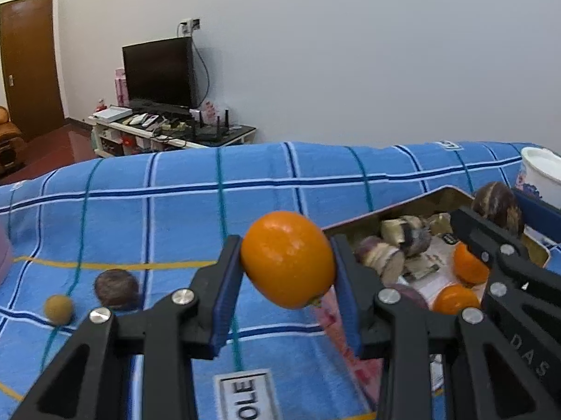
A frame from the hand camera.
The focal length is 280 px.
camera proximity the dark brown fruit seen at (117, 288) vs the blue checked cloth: dark brown fruit
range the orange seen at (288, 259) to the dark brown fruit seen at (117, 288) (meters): 0.174
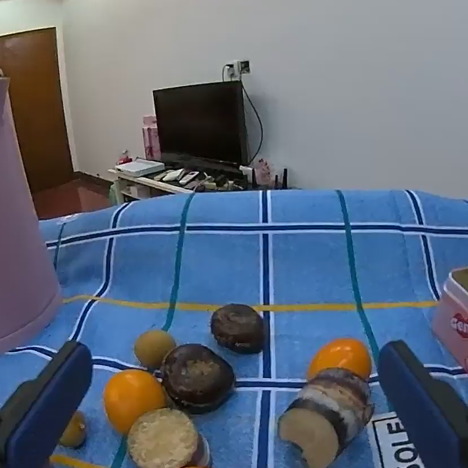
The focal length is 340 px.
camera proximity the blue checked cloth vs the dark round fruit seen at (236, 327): dark round fruit
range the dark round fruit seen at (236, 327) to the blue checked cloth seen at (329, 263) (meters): 0.116
